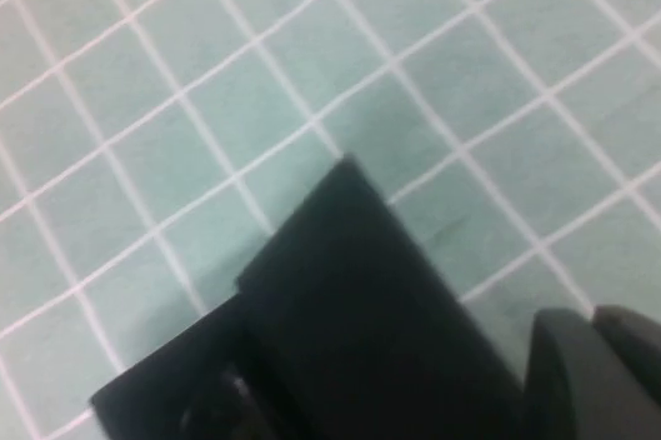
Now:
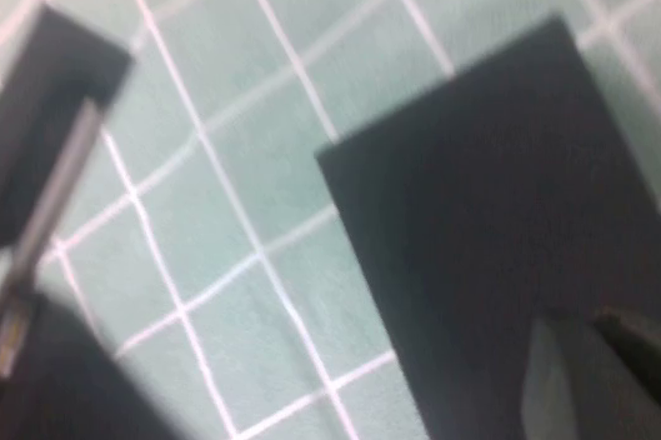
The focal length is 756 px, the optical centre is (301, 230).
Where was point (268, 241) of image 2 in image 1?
[50, 429]
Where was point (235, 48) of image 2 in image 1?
[22, 259]
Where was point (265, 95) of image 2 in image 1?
[49, 300]
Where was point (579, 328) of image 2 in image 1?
on the gripper
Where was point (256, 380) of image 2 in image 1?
out of view
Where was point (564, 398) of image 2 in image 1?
on the gripper
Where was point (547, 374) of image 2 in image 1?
on the gripper
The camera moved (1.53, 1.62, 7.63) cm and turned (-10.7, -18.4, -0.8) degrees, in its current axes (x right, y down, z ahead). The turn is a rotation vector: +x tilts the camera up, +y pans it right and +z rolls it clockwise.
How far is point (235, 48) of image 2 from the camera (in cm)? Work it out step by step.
Match in image 1: (22, 259)
Lens distortion: small
Without the rotation = (22, 259) rotated by (10.7, 18.4, 0.8) degrees = (276, 116)
Shift in y = 116 - 48 = 68 px
Pixels from centre = 116 - 230 = -114 px
Depth = (focal length * move down - pixels from centre * move ahead) / shift = (756 * 1.62 - (-114) * 7.63) / 68 = (1224.72 - (-869.82)) / 68 = 2094.54 / 68 = 30.8 cm
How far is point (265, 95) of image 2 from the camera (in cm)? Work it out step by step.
Match in image 1: (49, 300)
Lens distortion: small
Without the rotation = (49, 300) rotated by (10.7, 18.4, 0.8) degrees = (301, 156)
Shift in y = 156 - 95 = 61 px
Pixels from centre = 156 - 230 = -74 px
Depth = (focal length * move down - pixels from centre * move ahead) / shift = (756 * 1.62 - (-74) * 7.63) / 61 = (1224.72 - (-564.62)) / 61 = 1789.34 / 61 = 29.3 cm
